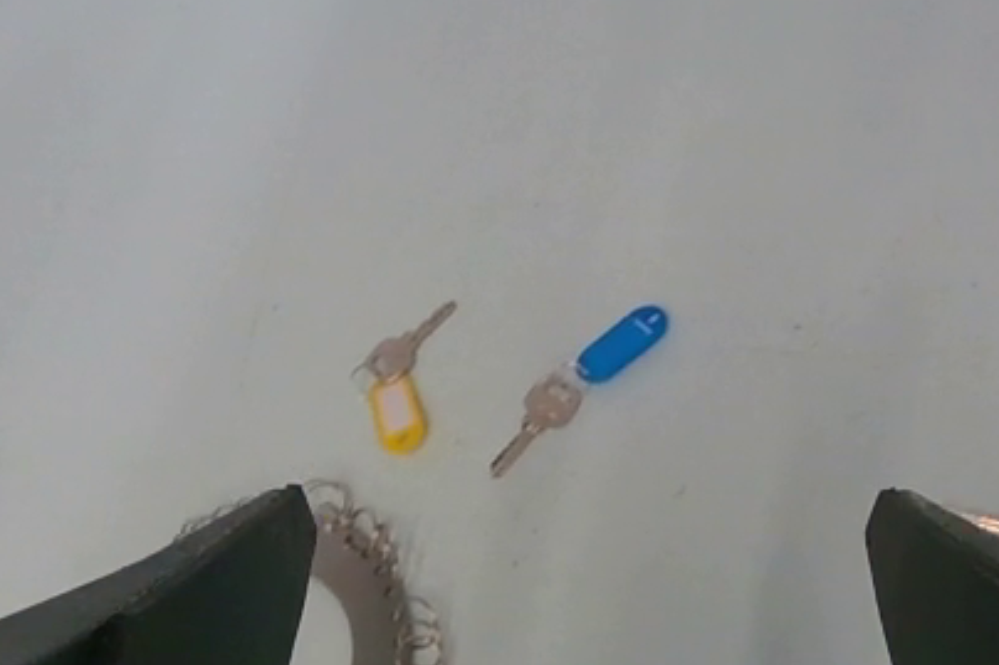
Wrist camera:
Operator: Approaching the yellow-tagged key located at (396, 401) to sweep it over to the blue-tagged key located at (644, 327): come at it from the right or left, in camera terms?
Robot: Left.
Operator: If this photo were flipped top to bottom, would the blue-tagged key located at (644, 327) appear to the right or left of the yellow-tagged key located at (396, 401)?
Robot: Right.
